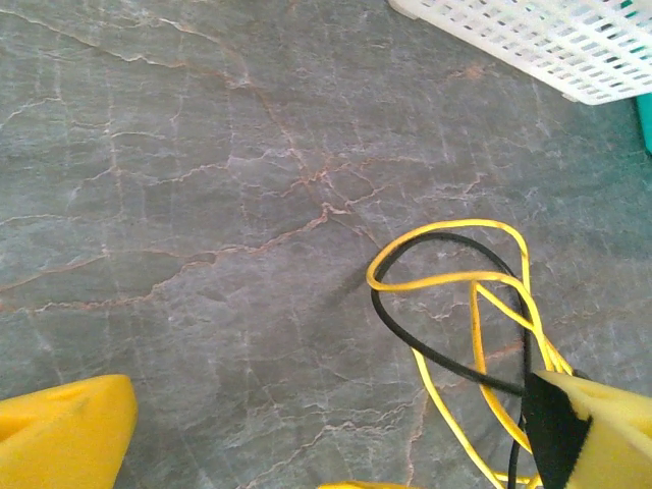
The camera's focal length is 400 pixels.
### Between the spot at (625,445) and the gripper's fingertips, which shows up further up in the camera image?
the gripper's fingertips

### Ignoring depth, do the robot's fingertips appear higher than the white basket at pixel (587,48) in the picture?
no

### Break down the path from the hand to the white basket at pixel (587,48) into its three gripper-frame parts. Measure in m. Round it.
0.15 right, 0.07 up and 0.19 forward

